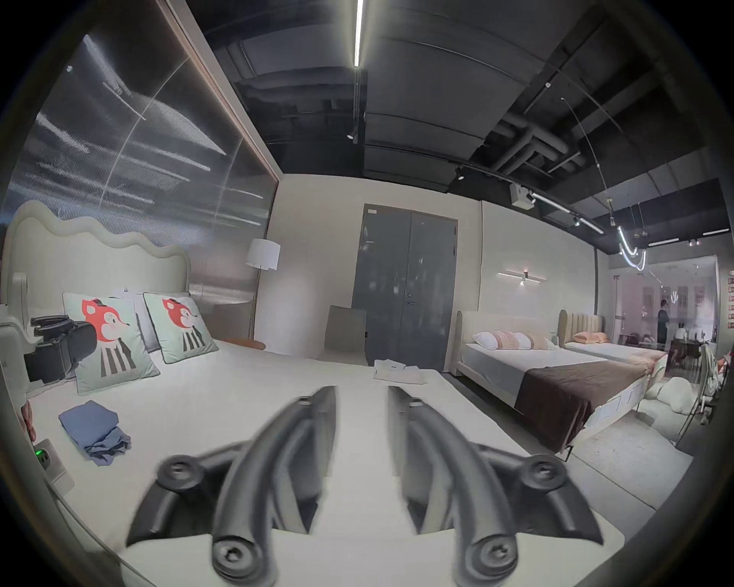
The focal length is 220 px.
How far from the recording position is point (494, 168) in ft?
9.41

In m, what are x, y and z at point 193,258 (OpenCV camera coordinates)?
(-1.509, -0.311, 1.485)

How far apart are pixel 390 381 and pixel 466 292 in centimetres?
242.6

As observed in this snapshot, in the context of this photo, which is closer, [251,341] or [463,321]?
[251,341]

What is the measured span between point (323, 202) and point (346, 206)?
1.169ft

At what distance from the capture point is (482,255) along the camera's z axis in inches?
120.46

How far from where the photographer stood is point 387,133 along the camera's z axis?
2013mm

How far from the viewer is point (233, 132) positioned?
1559mm

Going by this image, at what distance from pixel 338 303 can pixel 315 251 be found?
801 millimetres

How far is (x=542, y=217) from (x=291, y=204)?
15.070 feet

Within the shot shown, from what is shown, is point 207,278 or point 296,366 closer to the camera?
point 296,366

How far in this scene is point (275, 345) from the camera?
2814mm

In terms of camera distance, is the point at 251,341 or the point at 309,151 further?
the point at 309,151

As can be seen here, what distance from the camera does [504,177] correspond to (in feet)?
7.48

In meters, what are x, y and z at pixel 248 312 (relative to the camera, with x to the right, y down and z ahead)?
(-1.593, 0.233, 2.638)

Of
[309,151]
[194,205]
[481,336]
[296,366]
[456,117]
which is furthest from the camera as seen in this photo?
[309,151]

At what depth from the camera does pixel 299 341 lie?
2.85 metres

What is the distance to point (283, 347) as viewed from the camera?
9.272 feet

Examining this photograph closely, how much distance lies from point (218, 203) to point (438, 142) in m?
2.45

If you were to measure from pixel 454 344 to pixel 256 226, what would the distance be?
3.25 m

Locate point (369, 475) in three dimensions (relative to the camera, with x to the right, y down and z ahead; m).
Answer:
(0.007, 0.442, 0.412)

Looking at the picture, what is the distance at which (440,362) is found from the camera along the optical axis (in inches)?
119.11

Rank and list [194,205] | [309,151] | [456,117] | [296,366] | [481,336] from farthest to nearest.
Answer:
[309,151], [481,336], [456,117], [194,205], [296,366]
